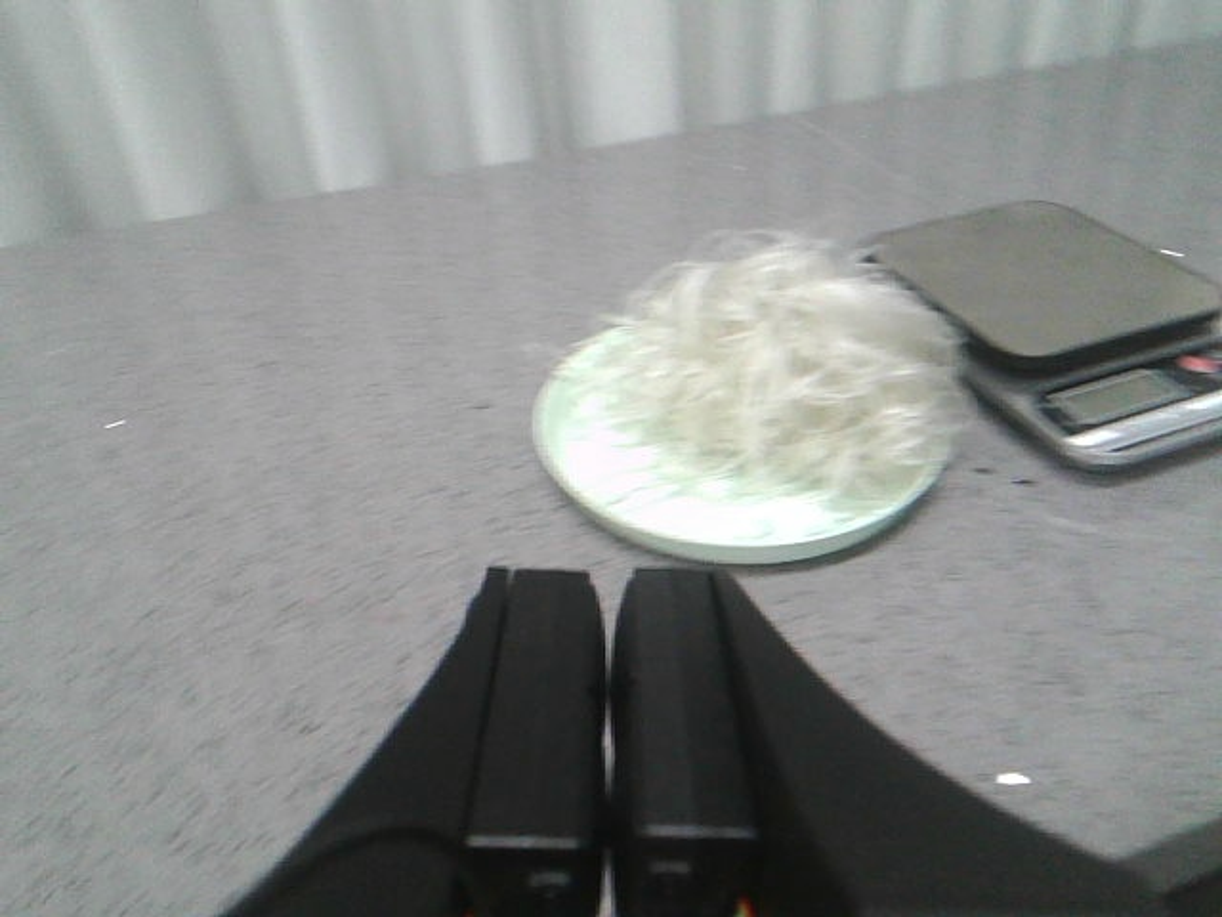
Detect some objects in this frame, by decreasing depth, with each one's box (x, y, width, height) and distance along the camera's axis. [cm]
digital kitchen scale: [871, 203, 351, 267], 43.7 cm
light green plate: [533, 332, 414, 232], 40.7 cm
white shredded paper: [580, 233, 380, 266], 38.3 cm

